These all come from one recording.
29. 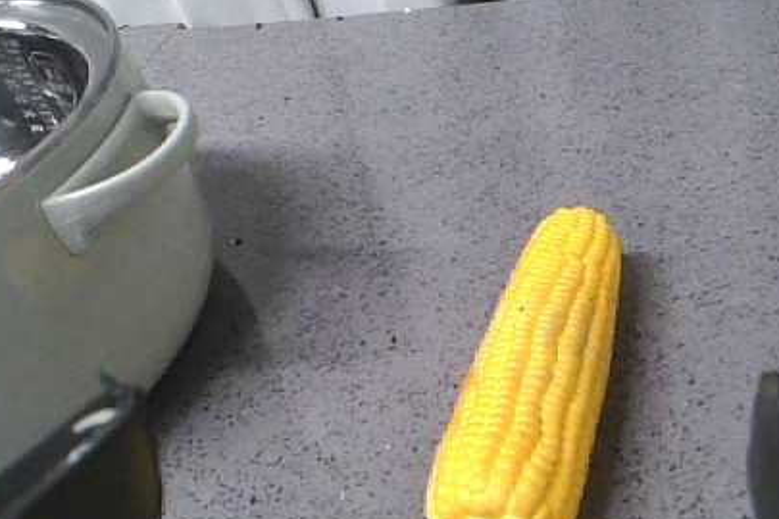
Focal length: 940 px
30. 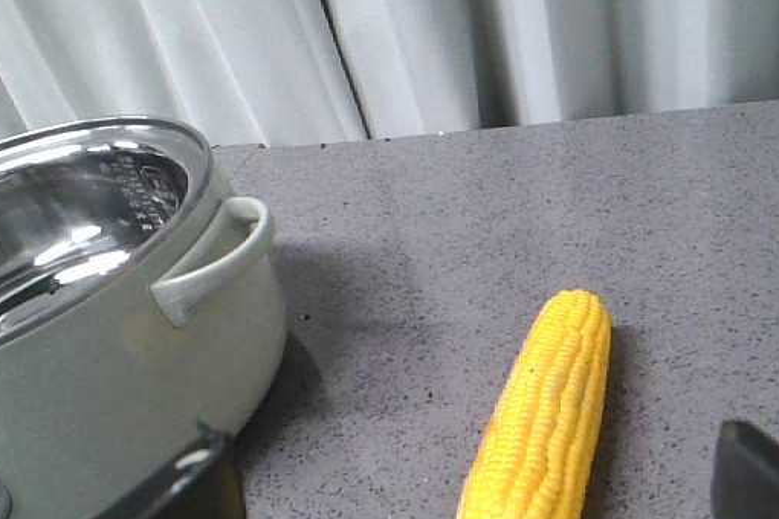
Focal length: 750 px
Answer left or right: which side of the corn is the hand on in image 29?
left
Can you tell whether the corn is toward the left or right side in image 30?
right
